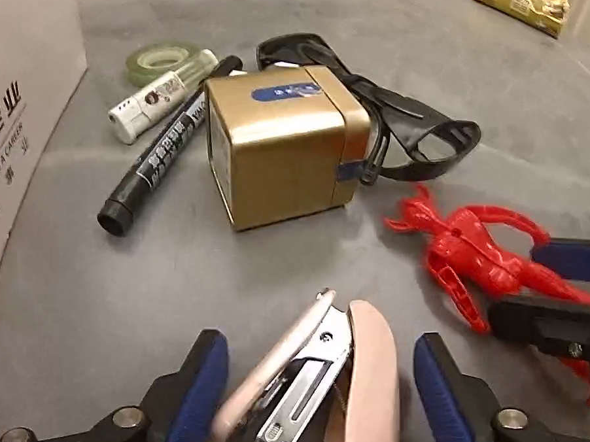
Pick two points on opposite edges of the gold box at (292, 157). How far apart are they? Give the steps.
Actual size ≈ 6.0 cm
Edge pixels: (276, 68), (303, 214)
Size in the image = √((303 − 276)² + (214 − 68)²) = 148 px
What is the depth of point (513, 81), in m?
0.295
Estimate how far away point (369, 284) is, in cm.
15.2
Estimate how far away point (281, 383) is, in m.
0.112
